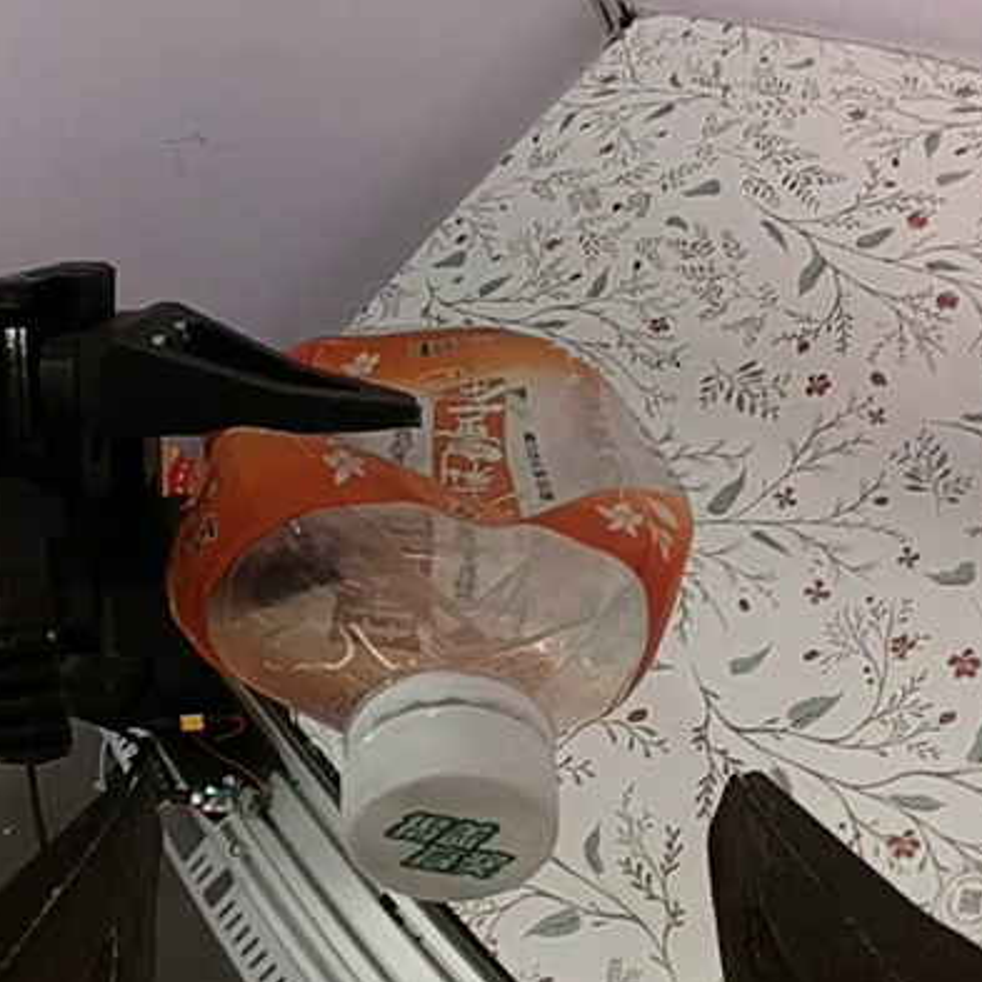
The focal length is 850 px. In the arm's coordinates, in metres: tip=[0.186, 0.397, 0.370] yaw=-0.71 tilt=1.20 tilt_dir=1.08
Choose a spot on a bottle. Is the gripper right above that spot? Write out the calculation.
Bottle: at (451, 590)
Where the gripper would land: (462, 835)
Gap right in the picture ≈ -0.010 m
Gap up in the picture ≈ 0.047 m
Picture right, in the arm's axes = (cos(yaw), sin(yaw)) = (cos(-0.71), sin(-0.71)) = (0.758, -0.652)
Picture up, in the arm's axes = (-sin(yaw), cos(yaw)) = (0.652, 0.758)
Move = gap right × picture right + gap up × picture up = -0.010 × (0.758, -0.652) + 0.047 × (0.652, 0.758) = (0.023, 0.042) m
Target = tip + move = (0.186, 0.397) + (0.023, 0.042) = (0.209, 0.439) m
Distance to move = √(0.023² + 0.042²) = 0.048 m
Lined up (within 0.02 m)? 0.048 ≥ 0.02, so no
